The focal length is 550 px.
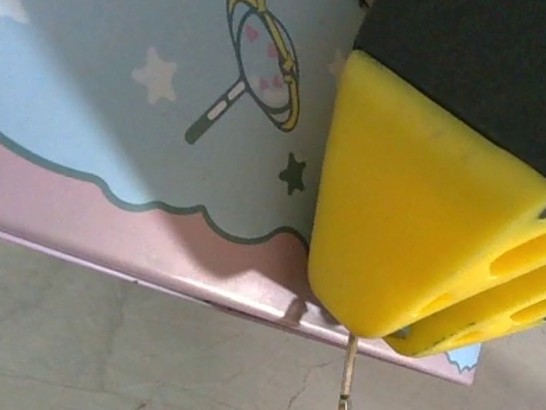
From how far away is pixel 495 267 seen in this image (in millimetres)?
69

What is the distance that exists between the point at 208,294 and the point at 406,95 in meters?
0.044

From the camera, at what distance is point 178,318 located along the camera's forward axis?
0.249 meters

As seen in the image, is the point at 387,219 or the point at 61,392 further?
the point at 61,392

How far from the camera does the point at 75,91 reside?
7.7 cm

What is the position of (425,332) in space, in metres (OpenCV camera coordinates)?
(0.025, 0.021, 0.086)

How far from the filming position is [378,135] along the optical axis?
0.071 metres

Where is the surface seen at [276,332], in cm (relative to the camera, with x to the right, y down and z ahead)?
(0.2, 6.3, 26.8)

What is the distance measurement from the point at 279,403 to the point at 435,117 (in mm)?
199

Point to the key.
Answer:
(348, 382)

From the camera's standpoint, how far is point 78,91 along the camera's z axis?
3.05 inches

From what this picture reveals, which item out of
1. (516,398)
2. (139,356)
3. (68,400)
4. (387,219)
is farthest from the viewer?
(516,398)

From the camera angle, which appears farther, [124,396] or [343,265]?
[124,396]

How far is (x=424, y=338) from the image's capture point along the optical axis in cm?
8.6

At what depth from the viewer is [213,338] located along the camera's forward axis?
0.249 meters

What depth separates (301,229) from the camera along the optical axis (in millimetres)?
99

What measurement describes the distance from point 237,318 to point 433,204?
0.207m
